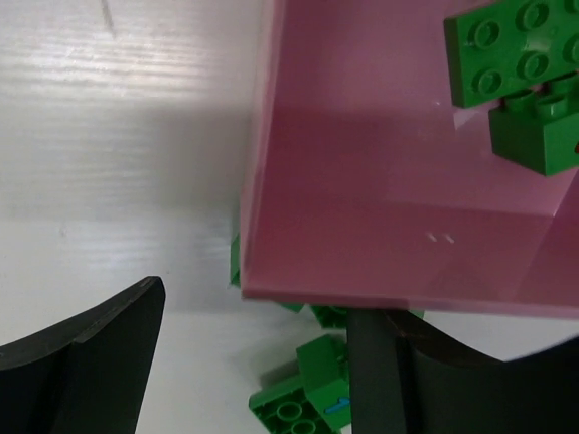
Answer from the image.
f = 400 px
In 'from the camera, the green brick seen at (x=282, y=407) is on the ___ of the green lego seen at (x=509, y=45)', which option is correct, right or left? -> left
To place a caption next to the green lego seen at (x=509, y=45) outside the gap between the green lego seen at (x=509, y=45) and the gripper, should it sit to the left or right of the green lego seen at (x=509, y=45)? -> right
If a radar at the camera scanned the scene, which of the green lego seen at (x=509, y=45) or the green brick seen at (x=282, y=407) would give the shorter echo delay? -> the green lego
